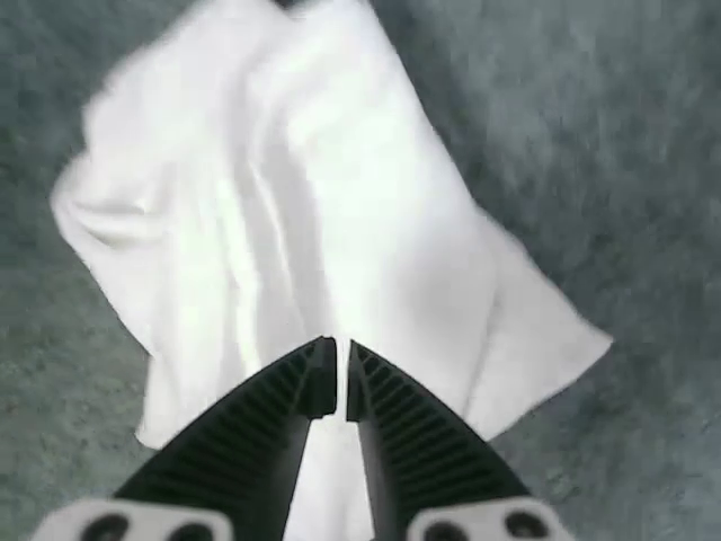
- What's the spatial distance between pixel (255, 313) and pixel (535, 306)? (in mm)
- ~104 mm
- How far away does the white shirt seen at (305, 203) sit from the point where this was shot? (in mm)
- 175 mm, roughly.
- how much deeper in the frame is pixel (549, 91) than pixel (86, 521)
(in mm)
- Estimated 99 mm.
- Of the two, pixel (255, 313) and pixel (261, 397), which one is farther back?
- That would be pixel (255, 313).
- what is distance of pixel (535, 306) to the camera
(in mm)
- That's 187 mm.
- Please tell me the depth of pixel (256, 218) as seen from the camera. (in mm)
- Looks like 177 mm.
